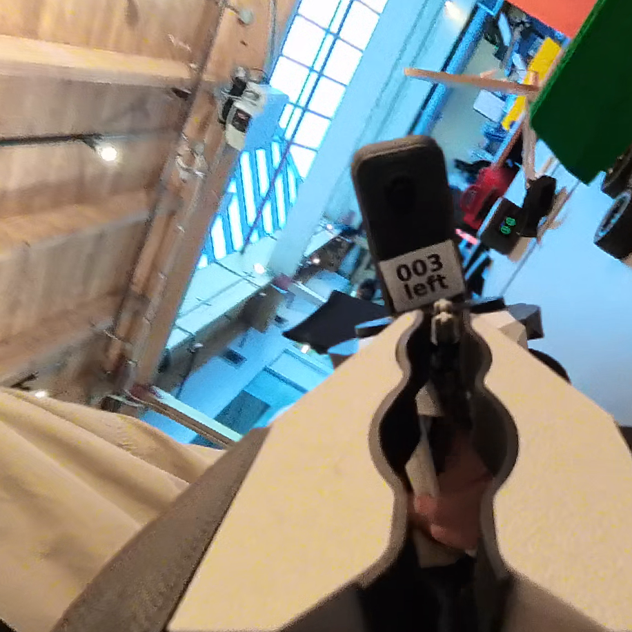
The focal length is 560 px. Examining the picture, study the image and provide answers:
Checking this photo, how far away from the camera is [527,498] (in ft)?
0.240

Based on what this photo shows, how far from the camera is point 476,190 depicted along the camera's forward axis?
317.9 cm

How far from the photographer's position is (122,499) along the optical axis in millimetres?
397

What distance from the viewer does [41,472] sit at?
1.247 ft

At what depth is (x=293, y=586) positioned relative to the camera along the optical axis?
0.224 feet

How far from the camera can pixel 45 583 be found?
324 mm

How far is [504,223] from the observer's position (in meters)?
0.892

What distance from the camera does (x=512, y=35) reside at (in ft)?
11.904
